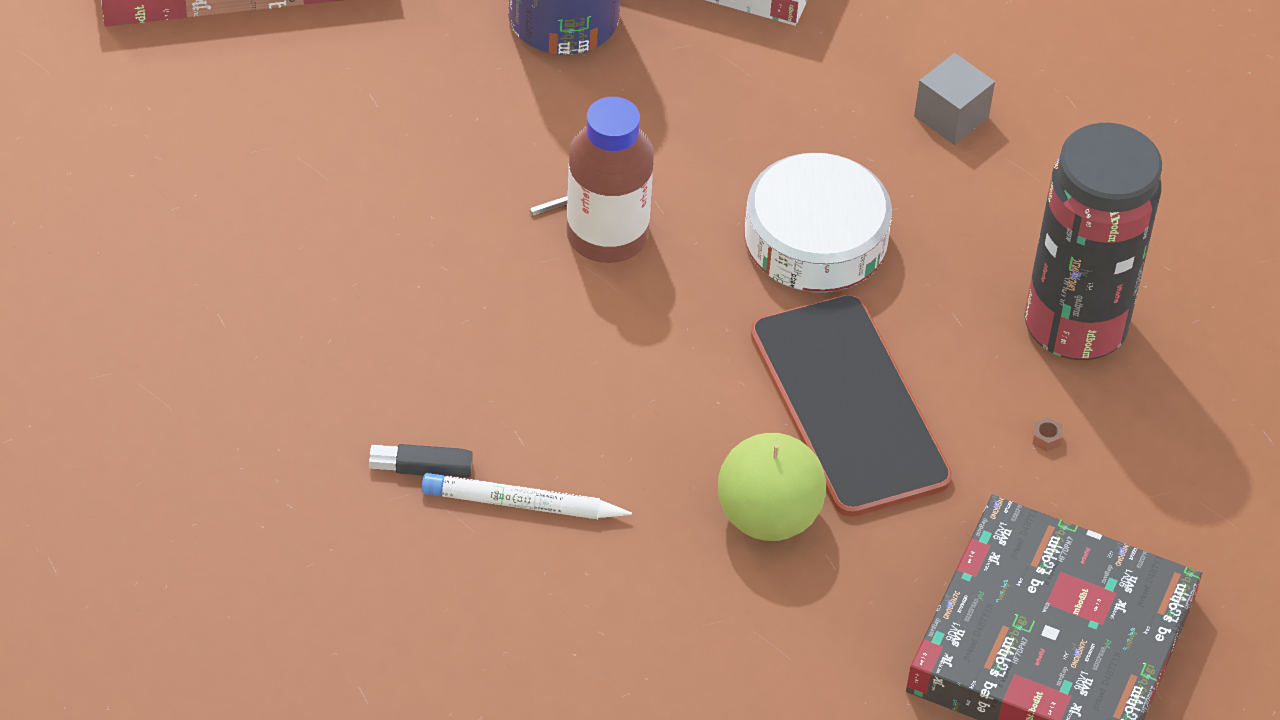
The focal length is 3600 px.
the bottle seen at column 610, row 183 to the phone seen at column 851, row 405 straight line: 0.19 meters
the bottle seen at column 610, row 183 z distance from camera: 2.06 meters
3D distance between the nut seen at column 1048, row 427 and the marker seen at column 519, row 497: 0.31 meters
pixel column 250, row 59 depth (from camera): 2.20 meters
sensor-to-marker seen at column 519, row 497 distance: 1.99 meters
